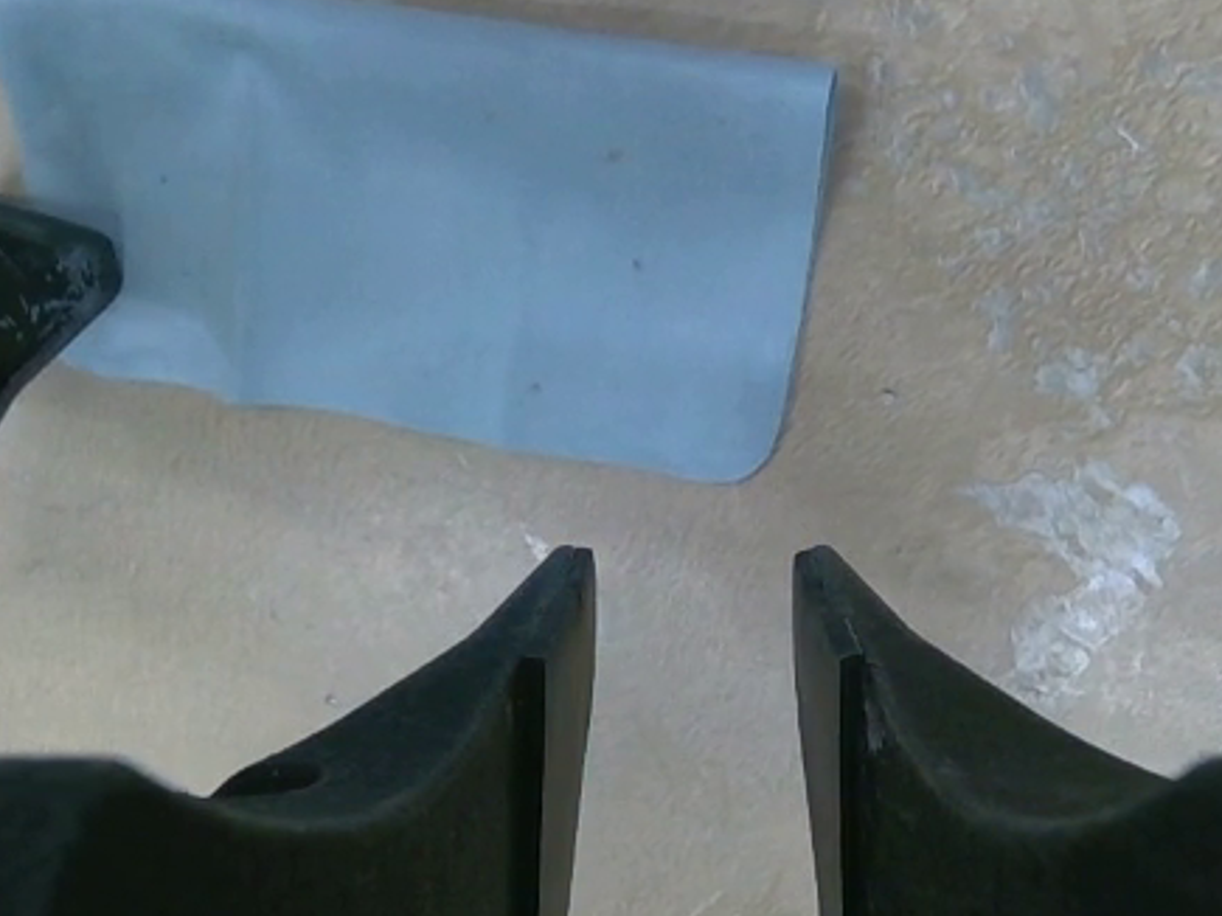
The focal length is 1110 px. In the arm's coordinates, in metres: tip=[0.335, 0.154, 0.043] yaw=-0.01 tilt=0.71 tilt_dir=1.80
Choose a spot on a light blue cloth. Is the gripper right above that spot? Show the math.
Light blue cloth: at (478, 229)
Spot straight below the gripper: (733, 512)
Error right in the picture: about -0.039 m
Error up in the picture: about 0.046 m
Picture right, in the arm's axes = (cos(yaw), sin(yaw)) = (cos(-0.01), sin(-0.01)) = (1.000, -0.010)
Picture up, in the arm's axes = (-sin(yaw), cos(yaw)) = (0.010, 1.000)
Move = error right * picture right + error up * picture up = -0.039 * (1.000, -0.010) + 0.046 * (0.010, 1.000) = (-0.039, 0.046) m
New position = tip + move = (0.335, 0.154) + (-0.039, 0.046) = (0.296, 0.200) m
Length of the move = sqrt((-0.039)^2 + 0.046^2) = 0.060 m
Lined up (within 0.02 m)? 0.060 >= 0.02, so no
